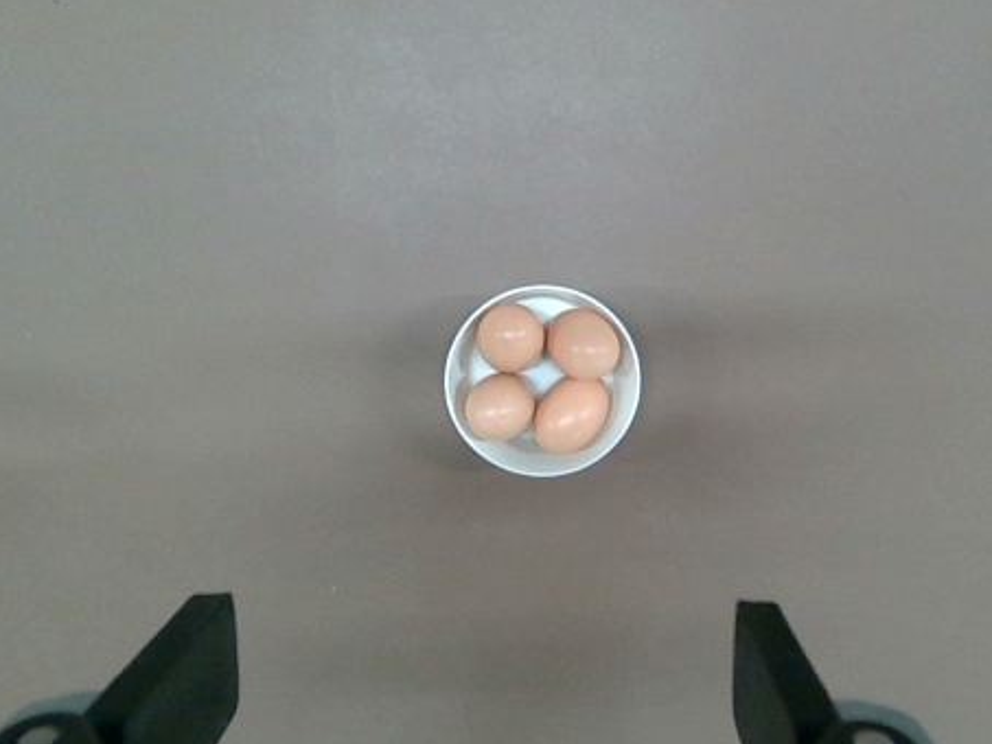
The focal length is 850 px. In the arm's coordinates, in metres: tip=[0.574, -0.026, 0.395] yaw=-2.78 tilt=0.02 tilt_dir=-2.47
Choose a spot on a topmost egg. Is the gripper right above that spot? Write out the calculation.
Topmost egg: pixel (511, 333)
Where the gripper would land: (512, 347)
Error right in the image ≈ -0.001 m
Error up in the image ≈ 0.009 m
Image right, in the arm's axes = (cos(yaw), sin(yaw)) = (cos(-2.78), sin(-2.78)) = (-0.935, -0.354)
Image up, in the arm's axes = (-sin(yaw), cos(yaw)) = (0.354, -0.935)
Move = error right × image right + error up × image up = -0.001 × (-0.935, -0.354) + 0.009 × (0.354, -0.935) = (0.004, -0.008) m
New position = tip + move = (0.574, -0.026) + (0.004, -0.008) = (0.578, -0.034) m
Distance to move = √(0.004² + (-0.008)²) = 0.009 m
Lined up (within 0.02 m)? 0.009 < 0.02, so yes
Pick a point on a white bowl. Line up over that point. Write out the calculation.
White bowl: pixel (522, 458)
Where the gripper would land: (512, 347)
Error right in the image ≈ 0.004 m
Error up in the image ≈ -0.072 m
Image right, in the arm's axes = (cos(yaw), sin(yaw)) = (cos(-2.78), sin(-2.78)) = (-0.935, -0.354)
Image up, in the arm's axes = (-sin(yaw), cos(yaw)) = (0.354, -0.935)
Move = error right × image right + error up × image up = 0.004 × (-0.935, -0.354) + (-0.072) × (0.354, -0.935) = (-0.029, 0.066) m
New position = tip + move = (0.574, -0.026) + (-0.029, 0.066) = (0.545, 0.040) m
Distance to move = √((-0.029)² + 0.066²) = 0.072 m
Already lined up (within 0.02 m)? 0.072 ≥ 0.02, so no
